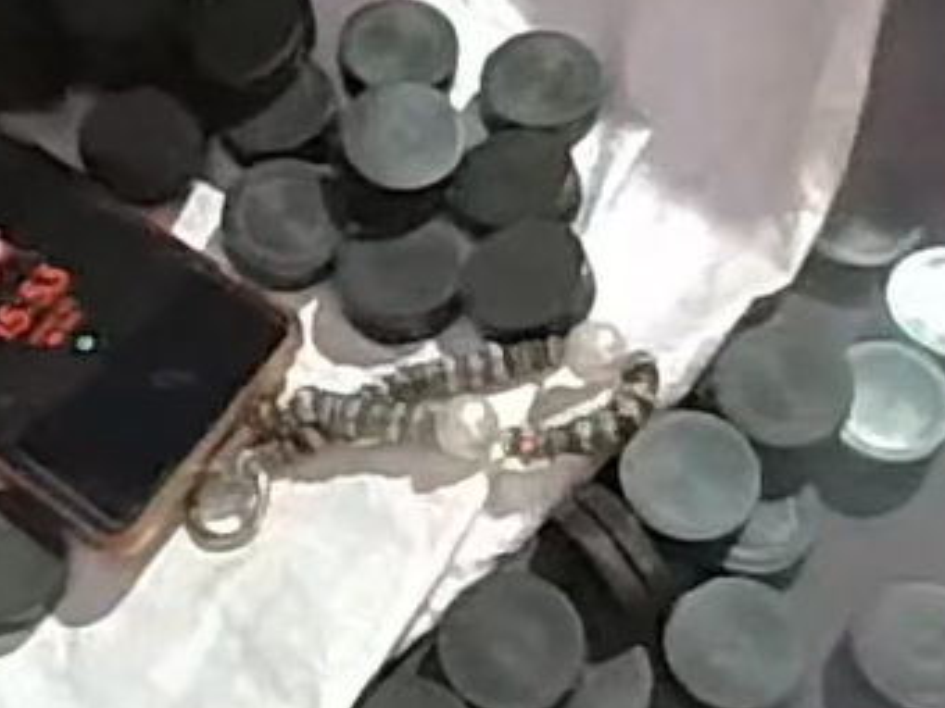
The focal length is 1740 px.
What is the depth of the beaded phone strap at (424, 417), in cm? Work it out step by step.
Edges: (186, 499), (662, 380)
Physical size ≈ 11.9 cm
Apparent size = √((662 - 186)² + (499 - 380)²) = 491 px
Depth = focal length · physical size / apparent size = 1740 · 11.9 / 491 = 42.2 cm
